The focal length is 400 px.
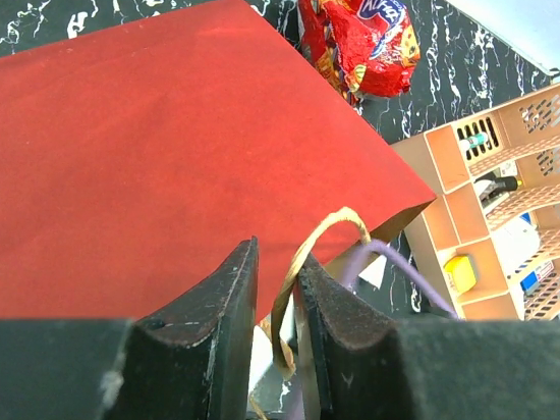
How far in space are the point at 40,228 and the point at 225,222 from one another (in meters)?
0.097

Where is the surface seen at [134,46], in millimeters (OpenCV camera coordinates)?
(-114, -129, 308)

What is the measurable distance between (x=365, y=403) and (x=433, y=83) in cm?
71.1

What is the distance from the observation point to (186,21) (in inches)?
13.39

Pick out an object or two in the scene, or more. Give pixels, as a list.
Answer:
- looped handle (312, 243)

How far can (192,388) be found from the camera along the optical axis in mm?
53

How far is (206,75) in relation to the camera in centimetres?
29.4

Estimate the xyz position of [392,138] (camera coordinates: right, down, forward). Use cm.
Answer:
(16.9, -10.8, 59.7)

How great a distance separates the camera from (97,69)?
0.285 m

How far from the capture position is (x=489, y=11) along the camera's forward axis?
762mm

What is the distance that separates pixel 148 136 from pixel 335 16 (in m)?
0.290

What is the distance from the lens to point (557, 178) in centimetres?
67.5

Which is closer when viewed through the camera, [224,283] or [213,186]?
[224,283]

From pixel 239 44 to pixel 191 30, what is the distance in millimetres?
45

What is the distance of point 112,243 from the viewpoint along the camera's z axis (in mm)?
206

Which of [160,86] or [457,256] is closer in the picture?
[160,86]

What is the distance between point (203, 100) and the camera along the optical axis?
27.8cm

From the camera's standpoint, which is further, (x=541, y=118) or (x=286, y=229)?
(x=541, y=118)
